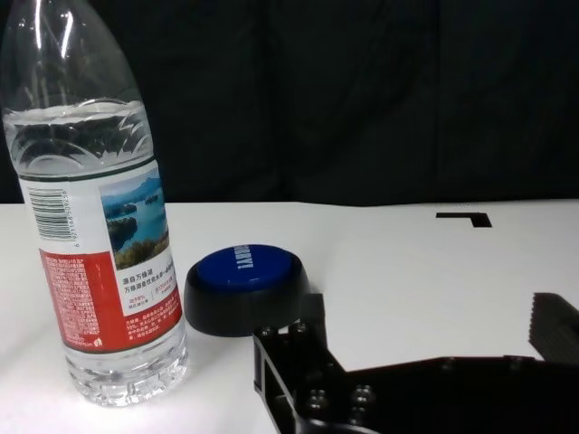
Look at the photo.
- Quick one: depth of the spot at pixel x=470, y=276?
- 404 millimeters
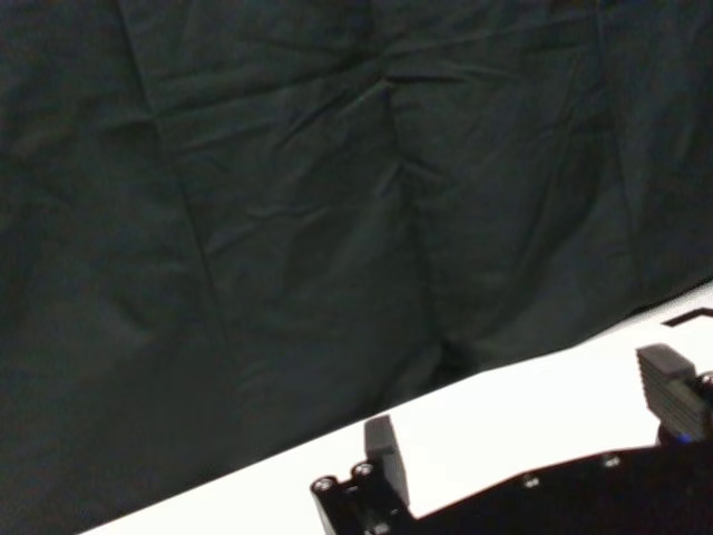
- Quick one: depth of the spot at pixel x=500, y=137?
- 518 millimeters
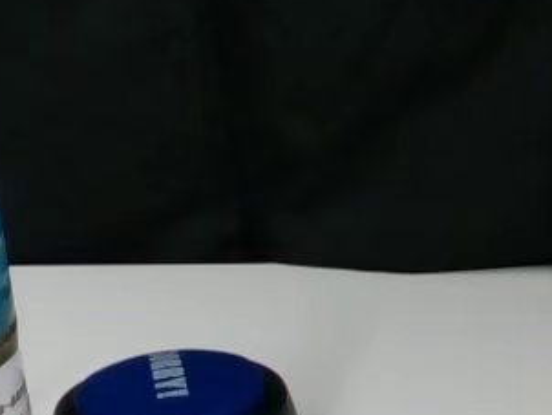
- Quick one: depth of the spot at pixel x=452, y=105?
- 548 millimeters
